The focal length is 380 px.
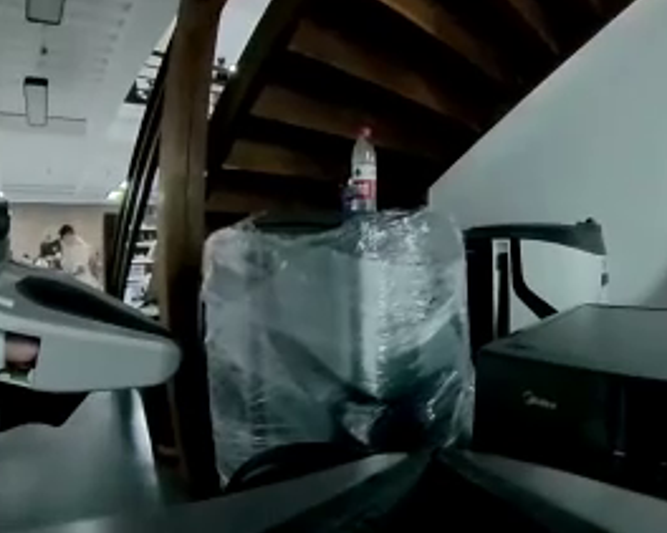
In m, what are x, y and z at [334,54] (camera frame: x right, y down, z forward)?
(-0.021, -0.733, 1.243)

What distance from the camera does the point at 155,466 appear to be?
169.0 centimetres

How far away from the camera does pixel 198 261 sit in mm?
1459

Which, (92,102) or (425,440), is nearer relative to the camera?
(425,440)

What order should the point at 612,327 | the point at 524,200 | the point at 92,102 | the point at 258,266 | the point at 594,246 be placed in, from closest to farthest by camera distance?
1. the point at 612,327
2. the point at 258,266
3. the point at 594,246
4. the point at 524,200
5. the point at 92,102

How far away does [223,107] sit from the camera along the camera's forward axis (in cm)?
138.6

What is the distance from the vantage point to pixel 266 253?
0.881m

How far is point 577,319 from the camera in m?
0.656

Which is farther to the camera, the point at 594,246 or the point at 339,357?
the point at 594,246

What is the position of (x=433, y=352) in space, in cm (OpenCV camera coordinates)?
(22.8, 20.4, 86.1)

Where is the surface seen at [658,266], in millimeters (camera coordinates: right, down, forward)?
(1396, 3, 1276)

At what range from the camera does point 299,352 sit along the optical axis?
830mm

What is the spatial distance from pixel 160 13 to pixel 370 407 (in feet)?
9.263

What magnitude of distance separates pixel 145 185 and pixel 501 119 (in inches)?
75.84

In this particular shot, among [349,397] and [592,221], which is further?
[592,221]

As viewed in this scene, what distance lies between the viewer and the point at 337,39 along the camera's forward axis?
1.237 m

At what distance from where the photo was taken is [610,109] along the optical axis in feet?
4.534

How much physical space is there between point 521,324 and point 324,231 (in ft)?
2.907

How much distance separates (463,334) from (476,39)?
125.5cm

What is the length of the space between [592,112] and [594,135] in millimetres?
116

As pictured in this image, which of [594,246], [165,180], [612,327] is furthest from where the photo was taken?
[165,180]

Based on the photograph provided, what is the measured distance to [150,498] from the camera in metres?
1.408

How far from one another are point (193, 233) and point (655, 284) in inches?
76.16
